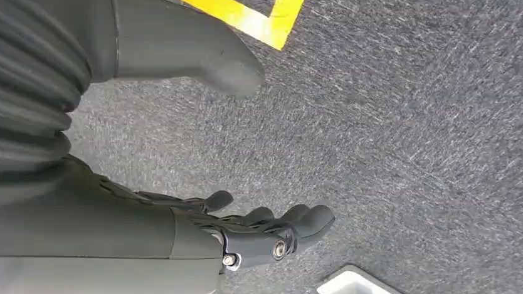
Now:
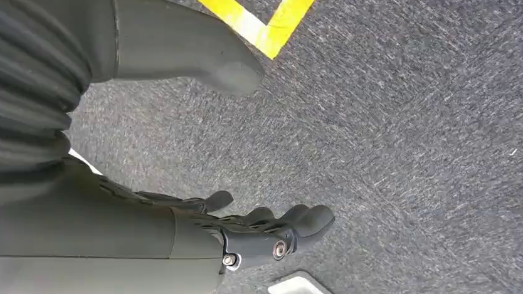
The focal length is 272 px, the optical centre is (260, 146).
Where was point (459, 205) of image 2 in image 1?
[510, 163]
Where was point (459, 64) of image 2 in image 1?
[480, 10]
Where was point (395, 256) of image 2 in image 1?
[447, 232]
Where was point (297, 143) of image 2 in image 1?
[321, 130]
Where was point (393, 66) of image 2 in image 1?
[407, 28]
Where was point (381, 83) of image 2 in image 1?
[397, 48]
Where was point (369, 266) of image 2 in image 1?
[420, 247]
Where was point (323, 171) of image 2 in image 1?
[353, 154]
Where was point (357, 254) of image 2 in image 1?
[405, 236]
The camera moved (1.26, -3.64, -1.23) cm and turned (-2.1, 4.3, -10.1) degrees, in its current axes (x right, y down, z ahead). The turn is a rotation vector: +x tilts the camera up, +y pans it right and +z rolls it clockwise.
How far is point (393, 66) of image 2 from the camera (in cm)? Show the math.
In image 1: (407, 28)
Lens distortion: small
Without the rotation = (407, 28) rotated by (2.1, -4.3, 10.1) degrees = (402, 46)
Parallax in y = 46 - 66 = -20 px
Pixels from centre = 46 - 146 = -100 px
Depth = (focal length * move down - pixels from centre * move ahead) / parallax = (272 * (-3.64) - (-100) * (-1.23)) / (-20) = (-990.08 - 123) / (-20) = -1113.08 / (-20) = 55.7 cm
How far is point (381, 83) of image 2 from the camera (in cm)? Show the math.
In image 1: (397, 48)
Lens distortion: small
Without the rotation = (397, 48) rotated by (2.1, -4.3, 10.1) degrees = (389, 64)
Parallax in y = 64 - 83 = -19 px
Pixels from centre = 64 - 146 = -82 px
Depth = (focal length * move down - pixels from centre * move ahead) / parallax = (272 * (-3.64) - (-82) * (-1.23)) / (-19) = (-990.08 - 100.86) / (-19) = -1090.94 / (-19) = 57.4 cm
